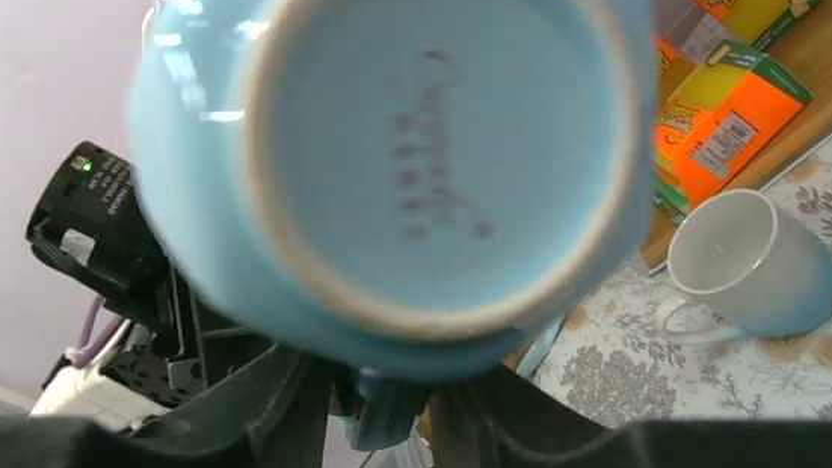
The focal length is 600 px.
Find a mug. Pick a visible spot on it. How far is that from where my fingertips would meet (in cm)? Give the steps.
Where the fingertips would meet: at (378, 315), depth ≈ 14.9 cm
Mug: at (787, 269), depth ≈ 40.1 cm
Ahead = object depth − fingertip depth = 40.1 − 14.9 = 25.2 cm
Right of the fingertips ≈ 27.7 cm
Down from the fingertips ≈ 0.2 cm
Straight-line distance = √(ahead² + right² + down²) = √(25.2² + 27.7² + 0.2²) = 37.4 cm
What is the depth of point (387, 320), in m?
0.066
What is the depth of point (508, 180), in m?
0.066
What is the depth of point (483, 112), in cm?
6.4
